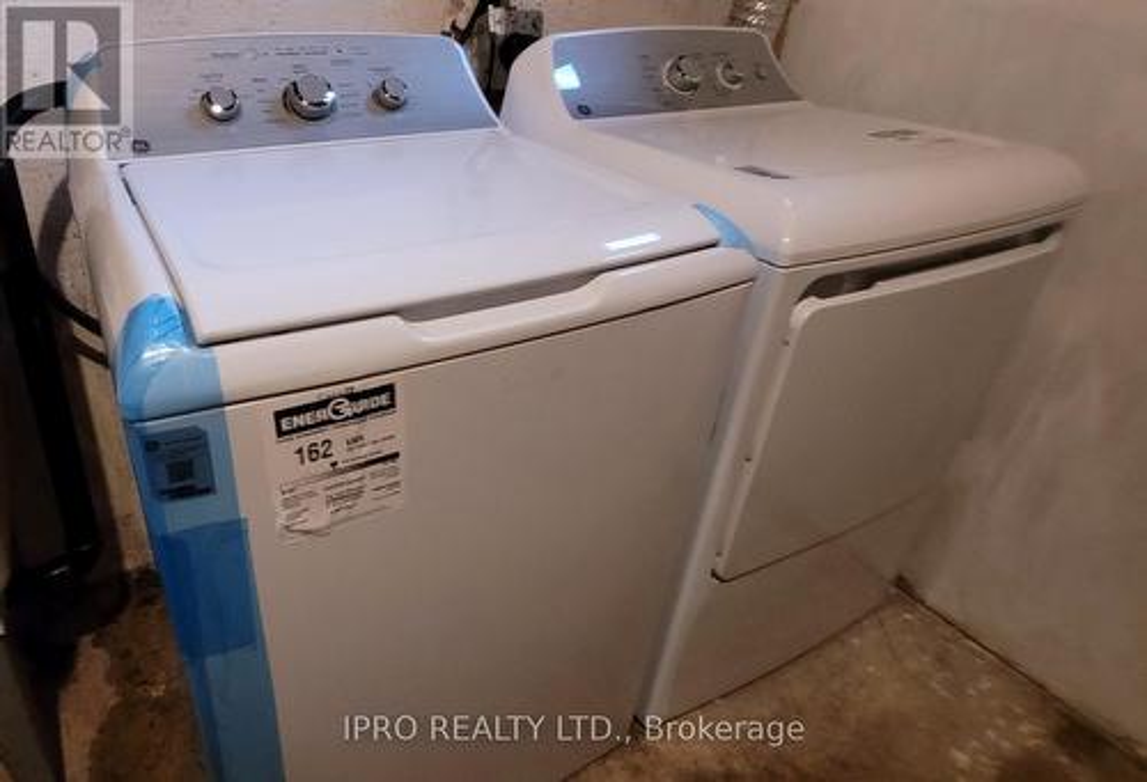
Need depth of the washer lid @ (391,228) from the camera.
a) 613 mm
b) 1873 mm
c) 350 mm
d) 1071 mm
-> d) 1071 mm
Which one is more distant from the lens: the surface at (489,560) or the surface at (203,595)?
a) the surface at (489,560)
b) the surface at (203,595)
-> a) the surface at (489,560)
Which is the more distant of the surface at (625,253) and the surface at (329,340)?
a) the surface at (625,253)
b) the surface at (329,340)
-> a) the surface at (625,253)
Any idea how far the surface at (329,340) is from the washer lid @ (391,228)?
a) 199 mm
b) 282 mm
-> a) 199 mm
Distance, the surface at (625,253) to the surface at (203,595)?
a) 567 mm
b) 321 mm
c) 1000 mm
d) 1765 mm
-> a) 567 mm
